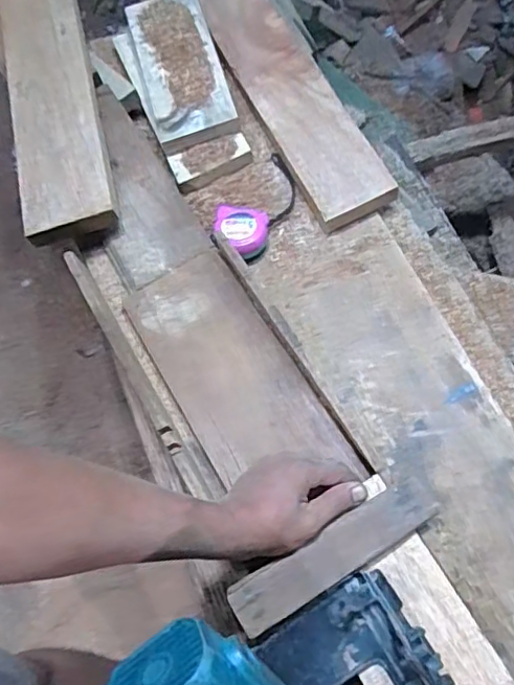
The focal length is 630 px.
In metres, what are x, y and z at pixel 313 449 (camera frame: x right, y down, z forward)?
(0.057, 0.106, 0.614)

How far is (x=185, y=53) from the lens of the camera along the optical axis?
920 millimetres

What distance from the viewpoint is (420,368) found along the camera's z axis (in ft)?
2.310

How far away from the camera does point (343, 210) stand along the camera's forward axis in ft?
2.570

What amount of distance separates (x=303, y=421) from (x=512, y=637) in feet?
0.935

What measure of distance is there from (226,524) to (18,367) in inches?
45.85

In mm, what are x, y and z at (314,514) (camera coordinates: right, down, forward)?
(51, 149, 537)

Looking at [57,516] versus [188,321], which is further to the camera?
[188,321]

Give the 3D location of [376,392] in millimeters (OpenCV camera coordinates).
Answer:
(136, 57, 702)

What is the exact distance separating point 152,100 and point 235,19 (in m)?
0.201

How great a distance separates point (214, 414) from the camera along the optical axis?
0.657m

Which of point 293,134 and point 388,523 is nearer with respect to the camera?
point 388,523

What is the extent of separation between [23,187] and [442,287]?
52.0 cm

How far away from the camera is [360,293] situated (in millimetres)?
761

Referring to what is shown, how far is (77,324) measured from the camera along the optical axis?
60.66 inches

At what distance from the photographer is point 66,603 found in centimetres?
127.6

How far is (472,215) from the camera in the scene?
1282mm

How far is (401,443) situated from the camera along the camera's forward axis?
2.203ft

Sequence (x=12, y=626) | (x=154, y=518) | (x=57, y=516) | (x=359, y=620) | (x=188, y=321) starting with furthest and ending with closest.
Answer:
1. (x=12, y=626)
2. (x=188, y=321)
3. (x=359, y=620)
4. (x=154, y=518)
5. (x=57, y=516)

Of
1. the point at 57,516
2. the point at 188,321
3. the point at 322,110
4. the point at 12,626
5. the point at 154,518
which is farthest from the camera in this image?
the point at 12,626

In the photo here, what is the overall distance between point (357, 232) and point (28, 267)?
109.0 centimetres

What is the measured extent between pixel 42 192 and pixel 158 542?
48.6 cm

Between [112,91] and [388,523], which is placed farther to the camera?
[112,91]
